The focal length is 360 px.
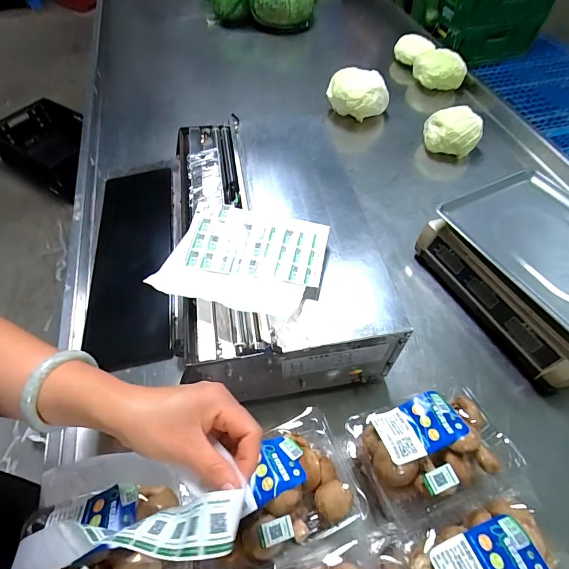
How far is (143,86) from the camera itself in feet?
3.518

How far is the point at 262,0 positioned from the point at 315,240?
105.1 cm

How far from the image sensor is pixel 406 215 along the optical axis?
30.58 inches

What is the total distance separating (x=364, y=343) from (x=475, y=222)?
1.118ft

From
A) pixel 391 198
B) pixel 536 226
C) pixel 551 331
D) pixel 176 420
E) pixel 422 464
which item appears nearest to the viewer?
pixel 176 420

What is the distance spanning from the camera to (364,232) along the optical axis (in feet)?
1.733

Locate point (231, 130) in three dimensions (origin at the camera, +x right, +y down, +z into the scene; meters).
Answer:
(-0.095, -0.277, 0.653)

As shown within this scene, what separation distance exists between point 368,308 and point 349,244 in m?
0.108

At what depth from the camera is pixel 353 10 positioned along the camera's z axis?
136.2 cm

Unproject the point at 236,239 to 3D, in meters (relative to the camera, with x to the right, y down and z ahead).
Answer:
(-0.065, -0.062, 0.494)

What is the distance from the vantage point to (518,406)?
0.561 metres

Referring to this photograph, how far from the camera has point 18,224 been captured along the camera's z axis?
6.094ft

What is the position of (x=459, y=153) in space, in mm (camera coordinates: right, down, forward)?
(409, -306, 846)

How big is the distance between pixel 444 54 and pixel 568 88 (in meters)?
1.591

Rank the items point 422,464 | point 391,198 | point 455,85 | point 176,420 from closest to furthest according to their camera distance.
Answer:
1. point 176,420
2. point 422,464
3. point 391,198
4. point 455,85

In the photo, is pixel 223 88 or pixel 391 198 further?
pixel 223 88

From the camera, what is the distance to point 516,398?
22.33 inches

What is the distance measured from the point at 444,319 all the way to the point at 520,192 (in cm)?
26.2

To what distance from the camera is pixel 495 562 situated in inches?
13.27

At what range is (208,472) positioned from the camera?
0.893 feet

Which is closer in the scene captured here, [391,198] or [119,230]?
[119,230]

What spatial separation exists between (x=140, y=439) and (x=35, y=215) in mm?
1975

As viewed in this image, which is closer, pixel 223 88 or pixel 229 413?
pixel 229 413
